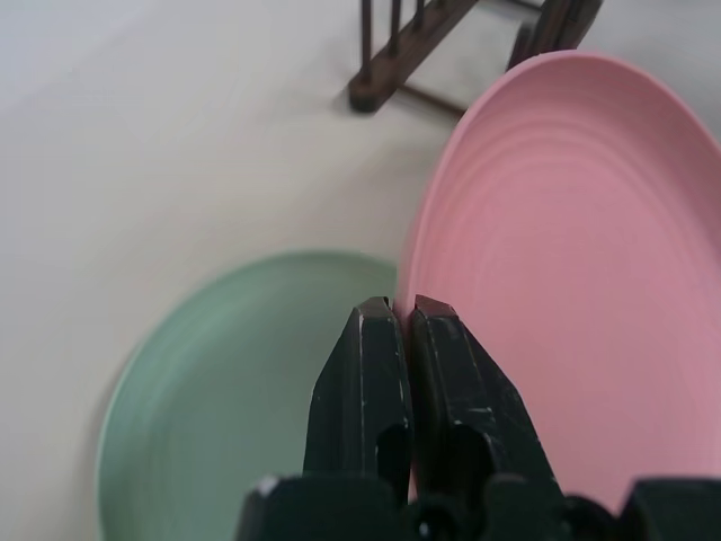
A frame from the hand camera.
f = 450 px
what depth is the green plate at column 243, row 382 at
Roughly is fine. Use a full sentence.
The green plate at column 243, row 382 appears at a camera distance of 21 centimeters.

Compute the depth of the point at column 571, row 358 in camera coordinates. Roughly is fine. Use a full sentence.
The point at column 571, row 358 lies at roughly 14 centimeters from the camera.

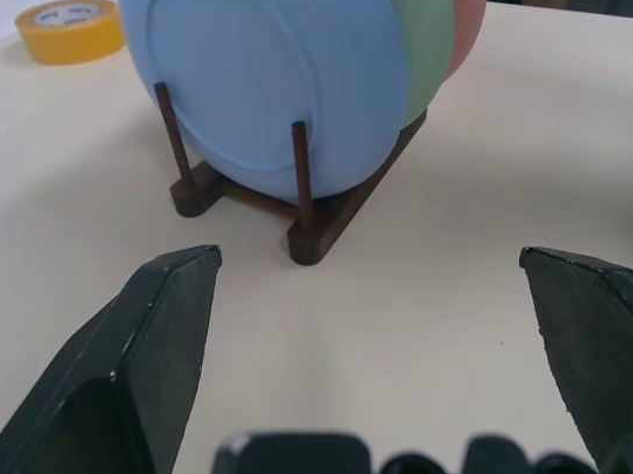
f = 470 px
what depth is the blue plate at column 273, row 67 at
Roughly is fine. Use a full sentence.
The blue plate at column 273, row 67 appears at a camera distance of 22 centimeters.

Compute the depth of the point at column 266, row 148 in camera coordinates. Roughly is fine. Use a full sentence.
The point at column 266, row 148 lies at roughly 27 centimeters from the camera.

